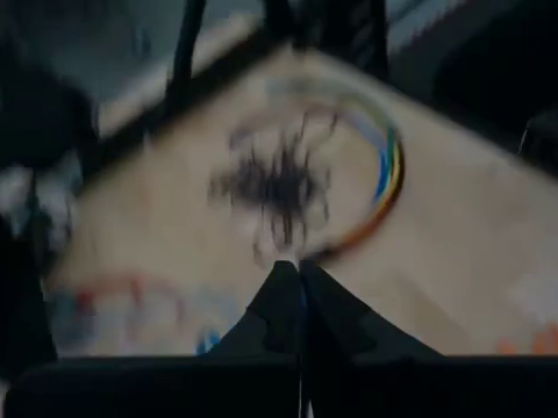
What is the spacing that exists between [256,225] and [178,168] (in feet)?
0.577

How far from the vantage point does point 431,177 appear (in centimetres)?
38.9

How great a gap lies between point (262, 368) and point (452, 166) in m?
0.400

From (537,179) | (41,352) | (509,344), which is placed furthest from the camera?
(537,179)

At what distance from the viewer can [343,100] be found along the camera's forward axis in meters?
0.498

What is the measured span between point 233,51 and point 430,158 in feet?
1.286

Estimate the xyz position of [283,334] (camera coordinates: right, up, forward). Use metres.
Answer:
(0.001, -0.022, 0.064)

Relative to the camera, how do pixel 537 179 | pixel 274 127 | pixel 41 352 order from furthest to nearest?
pixel 274 127 > pixel 537 179 > pixel 41 352

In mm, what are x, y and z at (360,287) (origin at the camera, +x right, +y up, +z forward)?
(75, -72, 346)

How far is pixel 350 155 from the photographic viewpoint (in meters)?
0.442

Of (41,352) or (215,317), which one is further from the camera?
(215,317)

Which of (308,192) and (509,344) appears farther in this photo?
(308,192)

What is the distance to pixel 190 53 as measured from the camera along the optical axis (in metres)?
0.545

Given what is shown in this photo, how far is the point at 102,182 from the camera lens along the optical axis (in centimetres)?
57.5

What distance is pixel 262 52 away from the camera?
2.017ft

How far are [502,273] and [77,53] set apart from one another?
9.379ft

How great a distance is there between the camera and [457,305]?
1.019 feet

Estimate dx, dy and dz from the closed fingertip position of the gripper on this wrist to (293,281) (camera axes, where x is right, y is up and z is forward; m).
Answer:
(-0.004, 0.003, -0.019)

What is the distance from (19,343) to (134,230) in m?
0.345

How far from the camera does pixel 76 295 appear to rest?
0.453 metres

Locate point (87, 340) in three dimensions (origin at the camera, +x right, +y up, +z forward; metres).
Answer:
(-0.214, -0.147, 0.410)

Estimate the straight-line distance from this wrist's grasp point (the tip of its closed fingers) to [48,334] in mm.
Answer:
130

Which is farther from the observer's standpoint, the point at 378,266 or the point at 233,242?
the point at 233,242

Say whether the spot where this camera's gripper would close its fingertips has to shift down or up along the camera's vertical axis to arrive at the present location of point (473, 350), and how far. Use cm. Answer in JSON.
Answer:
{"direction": "down", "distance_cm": 8.8}

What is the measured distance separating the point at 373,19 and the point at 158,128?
1.392 ft

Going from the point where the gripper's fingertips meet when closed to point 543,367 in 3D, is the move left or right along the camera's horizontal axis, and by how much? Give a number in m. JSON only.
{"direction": "right", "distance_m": 0.018}

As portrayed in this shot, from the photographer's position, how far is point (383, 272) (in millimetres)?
348
